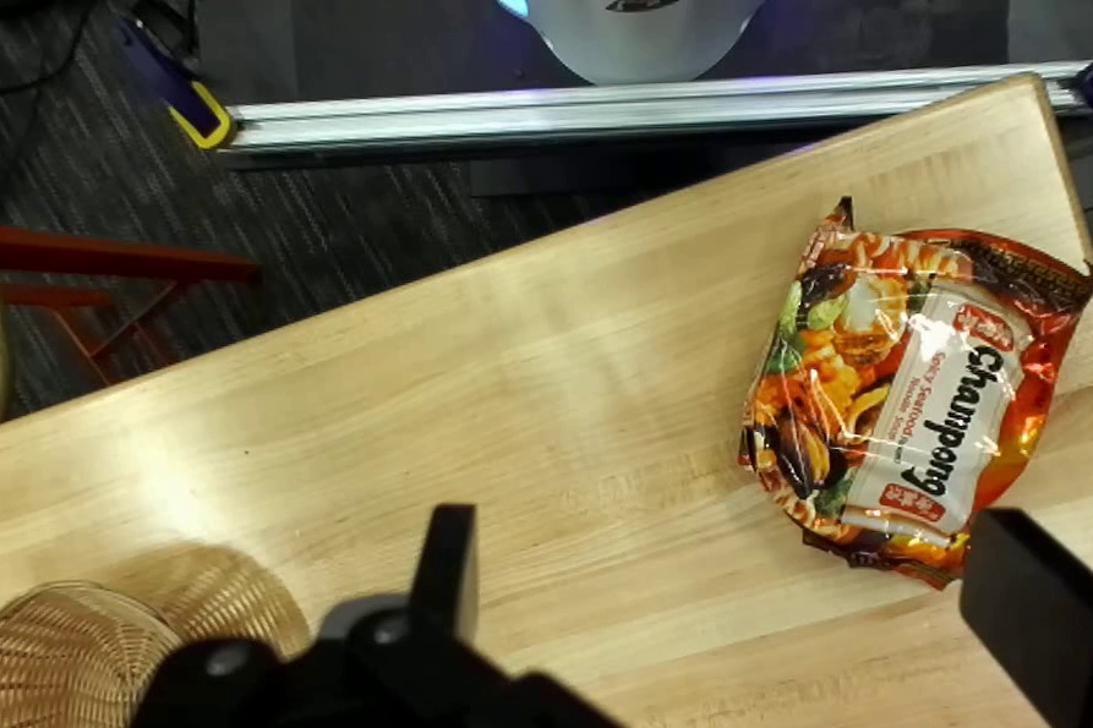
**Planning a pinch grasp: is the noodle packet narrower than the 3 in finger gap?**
No

